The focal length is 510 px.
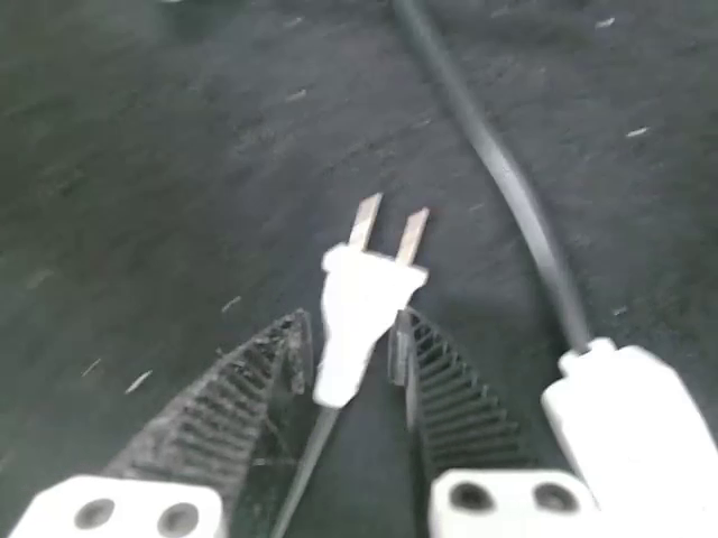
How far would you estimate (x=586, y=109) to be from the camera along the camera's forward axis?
12.8cm

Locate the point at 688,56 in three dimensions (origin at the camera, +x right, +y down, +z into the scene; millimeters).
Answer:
(82, -50, 125)

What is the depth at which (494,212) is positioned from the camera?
0.133 metres

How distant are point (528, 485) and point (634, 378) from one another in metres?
0.058

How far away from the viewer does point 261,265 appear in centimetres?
13.7

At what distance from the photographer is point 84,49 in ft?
0.424

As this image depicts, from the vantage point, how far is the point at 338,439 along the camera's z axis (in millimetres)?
145

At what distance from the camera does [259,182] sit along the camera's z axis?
0.438 feet

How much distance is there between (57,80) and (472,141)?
0.107m

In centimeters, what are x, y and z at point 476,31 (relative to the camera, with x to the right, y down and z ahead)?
(3.0, -5.6, 12.5)

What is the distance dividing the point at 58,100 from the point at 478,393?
0.410ft

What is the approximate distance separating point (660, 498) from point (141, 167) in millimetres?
150

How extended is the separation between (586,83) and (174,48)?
10.3cm

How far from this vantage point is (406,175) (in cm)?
13.2

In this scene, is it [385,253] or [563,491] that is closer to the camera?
[563,491]

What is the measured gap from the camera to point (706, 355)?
137mm

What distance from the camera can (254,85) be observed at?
0.129m

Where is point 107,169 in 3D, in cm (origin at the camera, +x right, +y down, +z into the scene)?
(-6.4, -2.4, 13.4)

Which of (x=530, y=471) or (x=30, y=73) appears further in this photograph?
(x=30, y=73)

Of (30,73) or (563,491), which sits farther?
(30,73)

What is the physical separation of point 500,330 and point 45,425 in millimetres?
132
